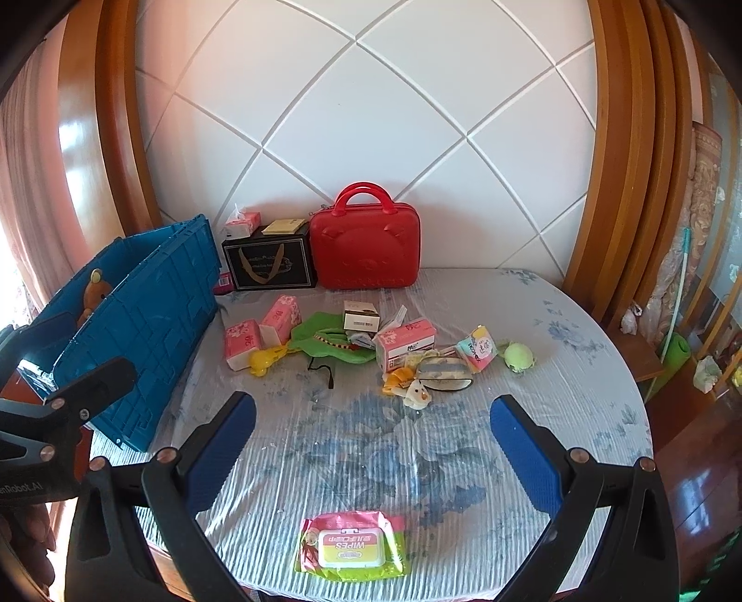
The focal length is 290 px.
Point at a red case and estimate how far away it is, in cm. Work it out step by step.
Position in the image: (367, 245)
Edge pixels: (309, 237), (420, 233)
Size in pixels = √((420 - 309)² + (237 - 233)²) = 111 px
Actual size ≈ 29.4 cm
Depth = focal length × actual size / size in pixels = 290 × 29.4 / 111 = 76.8 cm
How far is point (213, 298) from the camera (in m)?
0.74
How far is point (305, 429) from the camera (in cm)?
49.9
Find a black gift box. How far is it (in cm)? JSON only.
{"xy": [261, 262], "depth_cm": 80.7}
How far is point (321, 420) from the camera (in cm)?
51.5
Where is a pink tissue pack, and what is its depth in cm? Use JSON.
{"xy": [282, 316], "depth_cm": 63.3}
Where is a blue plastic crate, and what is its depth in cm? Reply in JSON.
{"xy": [153, 320], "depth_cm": 44.8}
